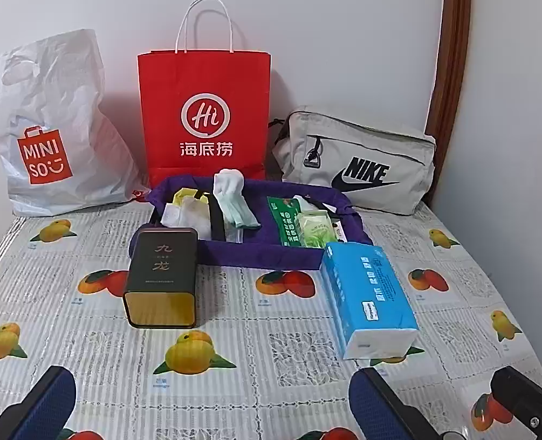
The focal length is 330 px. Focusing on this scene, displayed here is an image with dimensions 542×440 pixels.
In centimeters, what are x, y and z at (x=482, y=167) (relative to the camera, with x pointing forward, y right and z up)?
(69.5, 52.7, 14.9)

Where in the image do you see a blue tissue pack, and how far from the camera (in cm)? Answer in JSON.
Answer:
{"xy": [369, 298], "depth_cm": 36.4}

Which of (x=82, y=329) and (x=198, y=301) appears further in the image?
(x=198, y=301)

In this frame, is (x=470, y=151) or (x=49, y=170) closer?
(x=49, y=170)

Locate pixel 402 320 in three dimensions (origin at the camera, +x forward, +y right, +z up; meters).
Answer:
(0.346, 0.153, -0.107)

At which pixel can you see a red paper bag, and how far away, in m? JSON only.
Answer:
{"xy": [205, 117], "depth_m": 0.564}

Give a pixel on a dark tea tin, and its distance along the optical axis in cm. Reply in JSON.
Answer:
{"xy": [162, 279], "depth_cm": 34.0}

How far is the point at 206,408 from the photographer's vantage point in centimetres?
27.9

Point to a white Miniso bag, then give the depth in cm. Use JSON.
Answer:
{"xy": [56, 128], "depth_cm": 42.2}

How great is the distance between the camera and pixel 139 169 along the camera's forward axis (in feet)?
2.091

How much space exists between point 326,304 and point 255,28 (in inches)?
21.83

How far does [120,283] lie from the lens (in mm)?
407

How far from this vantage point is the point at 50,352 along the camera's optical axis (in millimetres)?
295

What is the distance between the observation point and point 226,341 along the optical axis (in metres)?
0.356

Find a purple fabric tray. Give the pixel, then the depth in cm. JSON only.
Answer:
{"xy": [256, 257], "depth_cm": 46.2}

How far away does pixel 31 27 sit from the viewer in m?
0.466

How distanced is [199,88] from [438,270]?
0.521m

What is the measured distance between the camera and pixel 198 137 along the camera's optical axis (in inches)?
22.89

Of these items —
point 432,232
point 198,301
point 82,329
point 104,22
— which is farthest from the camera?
point 432,232

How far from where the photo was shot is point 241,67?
20.88 inches

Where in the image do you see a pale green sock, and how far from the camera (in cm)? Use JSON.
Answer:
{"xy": [234, 203], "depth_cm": 50.7}

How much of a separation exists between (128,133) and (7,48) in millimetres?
356

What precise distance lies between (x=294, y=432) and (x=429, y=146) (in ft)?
2.080
